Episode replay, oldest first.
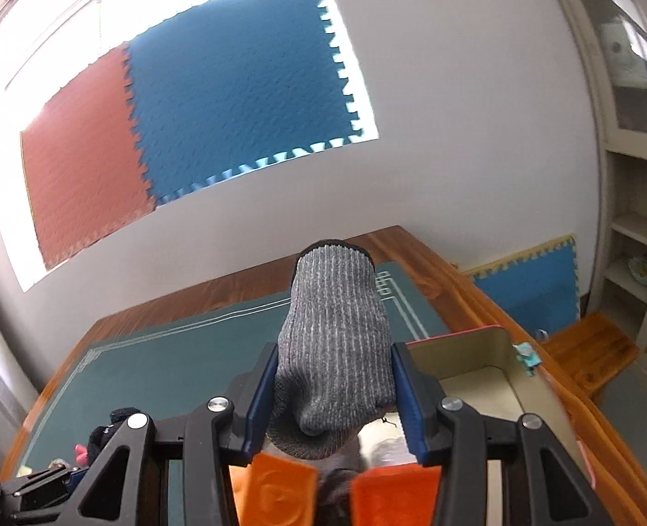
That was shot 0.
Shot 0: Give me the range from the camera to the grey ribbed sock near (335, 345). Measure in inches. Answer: about 3.7 inches
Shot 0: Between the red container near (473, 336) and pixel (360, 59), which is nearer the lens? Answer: the red container near (473, 336)
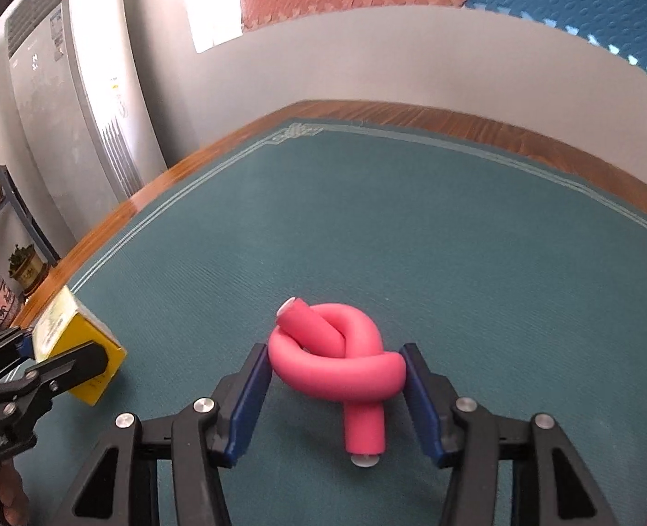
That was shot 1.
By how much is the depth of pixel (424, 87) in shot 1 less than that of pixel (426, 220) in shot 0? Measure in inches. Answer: 9.2 inches
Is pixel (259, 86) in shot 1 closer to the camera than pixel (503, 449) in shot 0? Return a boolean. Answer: false
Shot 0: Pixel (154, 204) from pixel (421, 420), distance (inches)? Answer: about 30.6 inches
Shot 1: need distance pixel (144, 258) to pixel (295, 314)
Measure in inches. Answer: about 8.1 inches
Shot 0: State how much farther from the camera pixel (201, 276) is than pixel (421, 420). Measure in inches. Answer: about 25.3 inches
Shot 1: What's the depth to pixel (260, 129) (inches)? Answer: about 18.5 inches
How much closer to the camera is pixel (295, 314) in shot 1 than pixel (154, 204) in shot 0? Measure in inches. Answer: 20.8 inches
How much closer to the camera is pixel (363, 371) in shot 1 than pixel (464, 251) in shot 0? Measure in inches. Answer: 25.5 inches
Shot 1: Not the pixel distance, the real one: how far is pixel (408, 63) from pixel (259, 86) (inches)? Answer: about 16.6 inches
